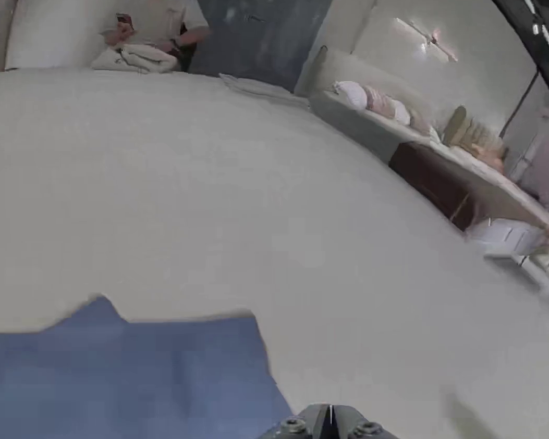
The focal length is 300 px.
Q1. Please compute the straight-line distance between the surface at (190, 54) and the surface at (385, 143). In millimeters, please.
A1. around 1375 mm

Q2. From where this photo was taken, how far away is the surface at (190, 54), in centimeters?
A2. around 160.4 cm

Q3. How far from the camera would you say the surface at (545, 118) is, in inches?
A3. around 165.4 in

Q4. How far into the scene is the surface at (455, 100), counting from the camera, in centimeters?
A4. around 358.0 cm

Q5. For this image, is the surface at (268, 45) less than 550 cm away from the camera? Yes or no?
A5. yes

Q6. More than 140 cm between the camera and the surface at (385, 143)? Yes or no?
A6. yes

